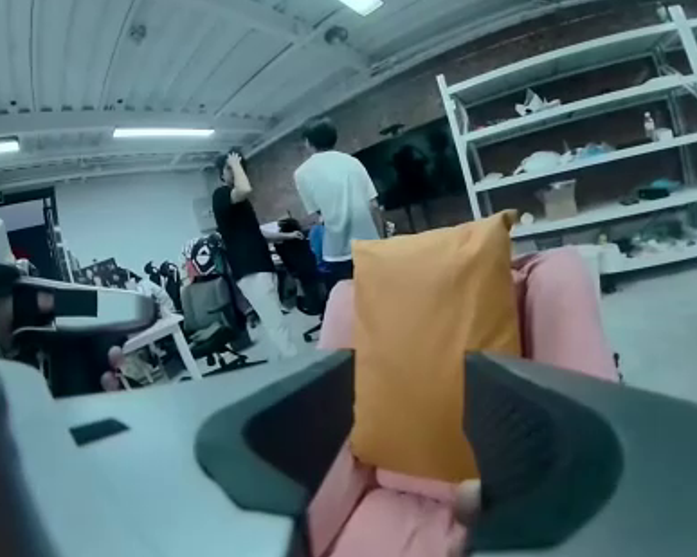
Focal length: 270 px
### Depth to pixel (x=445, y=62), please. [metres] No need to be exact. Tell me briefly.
Pixel (x=445, y=62) sits about 2.1 m away.

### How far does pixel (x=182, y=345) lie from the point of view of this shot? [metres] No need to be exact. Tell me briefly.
1.6 m, roughly.

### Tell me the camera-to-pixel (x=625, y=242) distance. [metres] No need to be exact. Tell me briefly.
It's about 1.5 m away.

